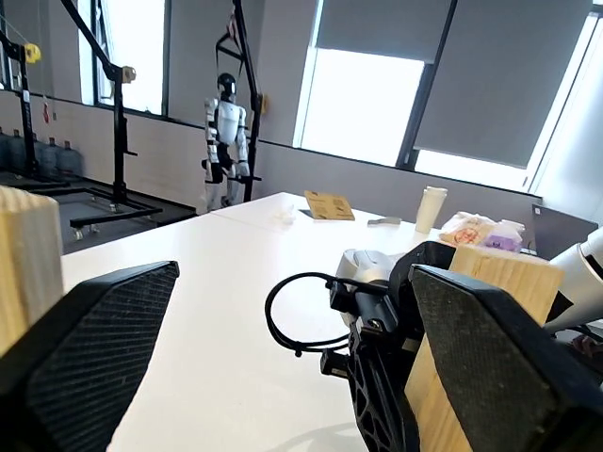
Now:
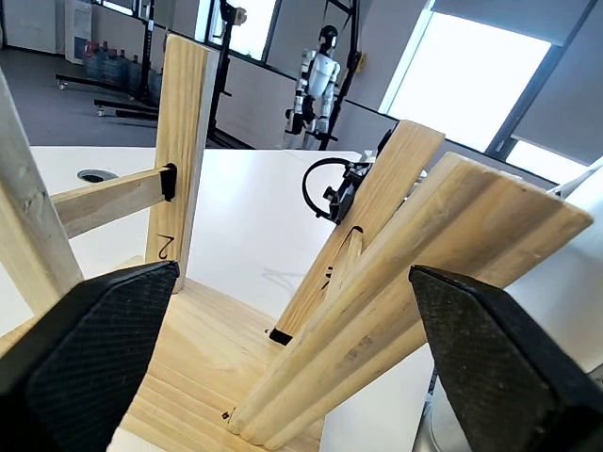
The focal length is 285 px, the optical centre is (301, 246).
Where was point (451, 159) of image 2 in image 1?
moved
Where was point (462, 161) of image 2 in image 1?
moved
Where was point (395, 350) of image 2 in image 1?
out of view
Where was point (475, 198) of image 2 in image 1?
moved
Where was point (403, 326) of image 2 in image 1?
out of view
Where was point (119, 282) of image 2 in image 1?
on the gripper
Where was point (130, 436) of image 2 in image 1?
out of view
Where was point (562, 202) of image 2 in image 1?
moved
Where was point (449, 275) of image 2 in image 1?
on the gripper
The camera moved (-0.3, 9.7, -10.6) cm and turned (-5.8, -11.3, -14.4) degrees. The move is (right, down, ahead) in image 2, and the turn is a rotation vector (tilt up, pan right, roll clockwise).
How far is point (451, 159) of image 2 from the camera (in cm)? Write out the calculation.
Same point in image 1: it moved, so can't triangulate
Depth by eye ~ 8.5 cm
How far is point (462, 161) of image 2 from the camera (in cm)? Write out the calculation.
Same point in image 1: it moved, so can't triangulate
Depth by eye ~ 8.1 cm
